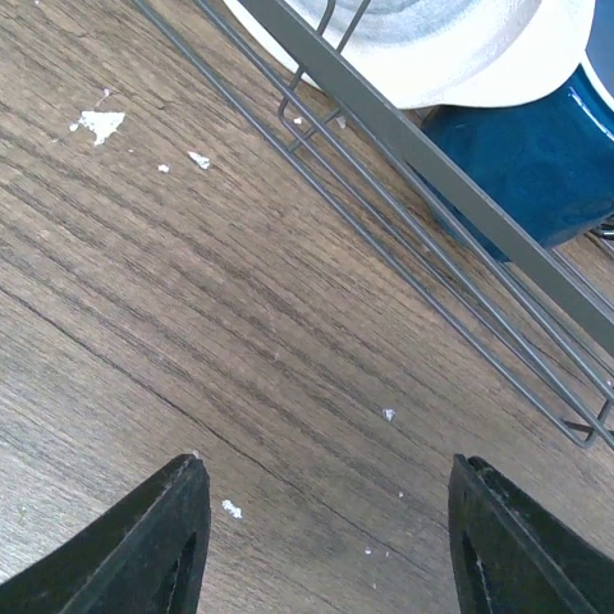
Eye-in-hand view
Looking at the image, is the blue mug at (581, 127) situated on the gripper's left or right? right
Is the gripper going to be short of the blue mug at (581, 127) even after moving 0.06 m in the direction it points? Yes.
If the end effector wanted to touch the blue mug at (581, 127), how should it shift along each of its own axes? 0.081 m right, 0.056 m up, 0.100 m forward.
